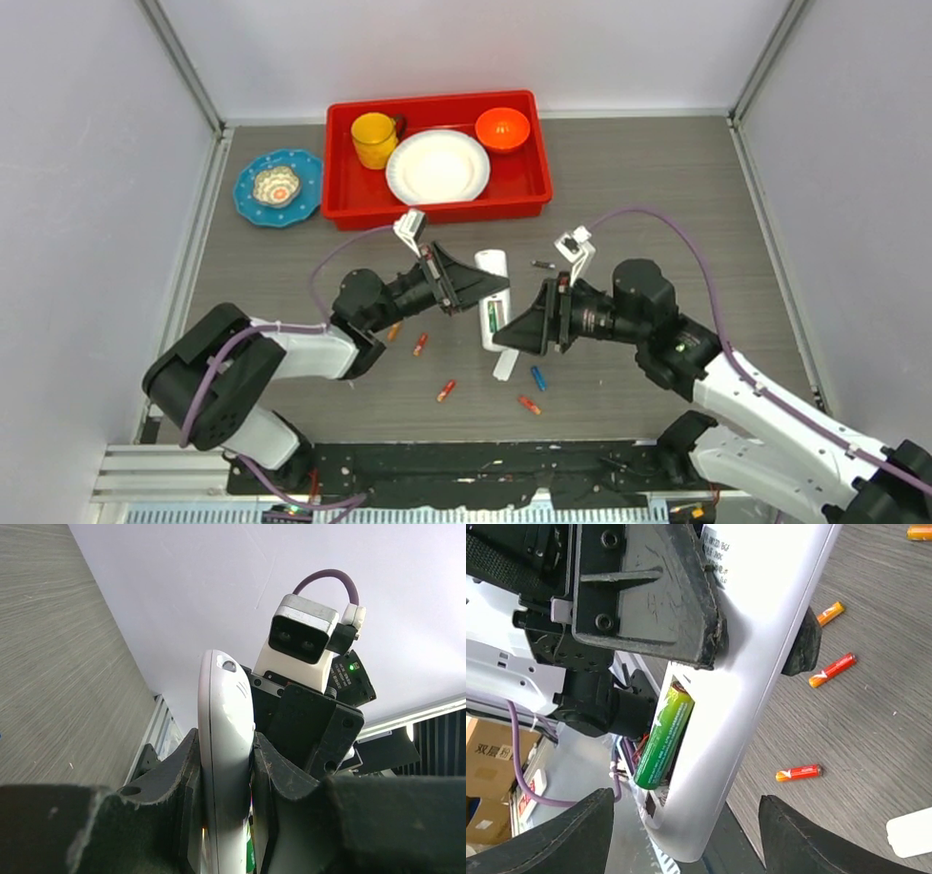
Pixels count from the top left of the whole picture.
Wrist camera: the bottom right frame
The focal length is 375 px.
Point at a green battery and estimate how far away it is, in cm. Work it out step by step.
Pixel: (664, 736)
Opposite edges: (651, 731), (680, 742)
Span in the image = √((680 − 651)² + (742 − 731)²) = 31 px
True span ≈ 1.1 cm
Distance from the camera = focal length × true span / span in the image = 375 × 1.1 / 31 = 13.3 cm
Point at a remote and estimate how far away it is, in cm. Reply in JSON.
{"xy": [761, 667], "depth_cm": 10.1}
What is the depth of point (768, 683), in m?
0.104
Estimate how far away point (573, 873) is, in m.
0.097
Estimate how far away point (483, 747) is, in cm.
86.2
